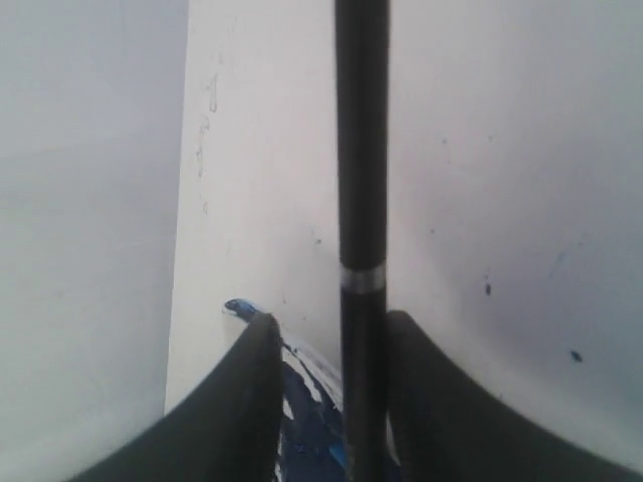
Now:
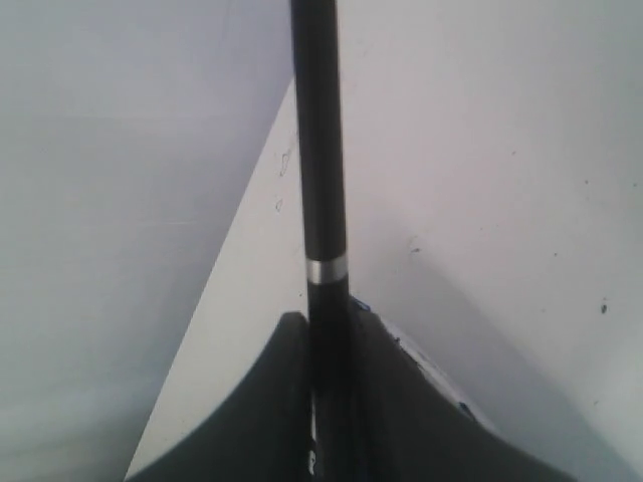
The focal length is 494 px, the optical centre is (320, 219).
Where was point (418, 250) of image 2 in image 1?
[320, 241]
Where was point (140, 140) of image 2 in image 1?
[65, 161]
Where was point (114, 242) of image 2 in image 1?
[71, 269]
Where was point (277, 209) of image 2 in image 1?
[204, 213]
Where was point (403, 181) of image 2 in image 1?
[294, 167]
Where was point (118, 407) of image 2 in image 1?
[129, 426]
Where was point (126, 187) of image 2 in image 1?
[66, 211]
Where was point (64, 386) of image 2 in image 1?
[67, 416]
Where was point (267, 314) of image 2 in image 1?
[217, 324]
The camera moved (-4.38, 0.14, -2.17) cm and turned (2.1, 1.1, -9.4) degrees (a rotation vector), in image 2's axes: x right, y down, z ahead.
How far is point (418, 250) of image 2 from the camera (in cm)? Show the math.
Match in image 1: (320, 241)
Lens distortion: small
With the camera's turn undone = (320, 241) rotated by (-2.1, -1.1, 9.4) degrees = (305, 258)
Shift in x = 305 - 418 = -113 px
Pixels from centre = 305 - 320 = -15 px
Depth = (focal length × move right - pixels from centre × move ahead) / shift = (494 × (-4.38) - (-15) × (-2.17)) / (-113) = (-2163.72 - 32.55) / (-113) = -2196.27 / (-113) = 19.4 cm
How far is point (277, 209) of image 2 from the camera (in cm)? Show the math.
Match in image 1: (204, 213)
Lens distortion: small
With the camera's turn undone = (204, 213) rotated by (-2.1, -1.1, 9.4) degrees = (195, 211)
Shift in x = 195 - 277 = -82 px
Pixels from centre = 195 - 320 = -125 px
Depth = (focal length × move right - pixels from centre × move ahead) / shift = (494 × (-4.38) - (-125) × (-2.17)) / (-82) = (-2163.72 - 271.25) / (-82) = -2434.97 / (-82) = 29.7 cm
